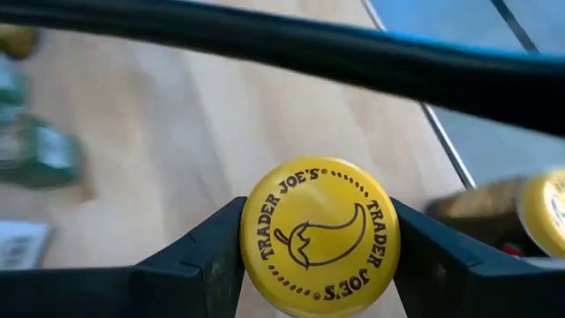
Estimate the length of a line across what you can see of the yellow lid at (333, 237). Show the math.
Actual span ≈ 4.4 cm
Opposite edges: (240, 237), (399, 237)
Apparent span = 399 − 240 = 159 px
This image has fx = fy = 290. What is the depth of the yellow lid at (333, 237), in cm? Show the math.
Distance = focal length × actual span ÷ apparent span = 290 × 4.4 ÷ 159 = 8.0 cm
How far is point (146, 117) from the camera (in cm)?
28.8
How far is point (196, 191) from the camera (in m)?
0.274
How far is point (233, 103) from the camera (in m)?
0.256
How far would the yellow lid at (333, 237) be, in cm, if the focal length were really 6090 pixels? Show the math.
Distance = focal length × actual span ÷ apparent span = 6090 × 4.4 ÷ 159 = 168.5 cm
